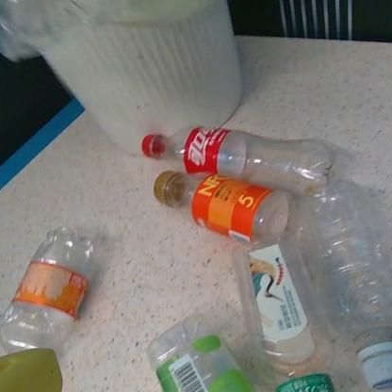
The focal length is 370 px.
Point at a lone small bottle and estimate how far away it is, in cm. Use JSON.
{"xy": [51, 287], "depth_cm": 34.4}
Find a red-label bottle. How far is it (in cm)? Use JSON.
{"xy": [214, 151], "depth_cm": 38.7}
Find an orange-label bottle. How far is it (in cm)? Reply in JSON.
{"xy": [235, 209], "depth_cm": 33.1}
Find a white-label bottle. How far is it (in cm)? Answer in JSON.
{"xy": [277, 297], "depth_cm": 26.9}
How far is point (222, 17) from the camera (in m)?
0.430
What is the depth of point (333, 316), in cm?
26.6
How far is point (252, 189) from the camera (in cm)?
33.4
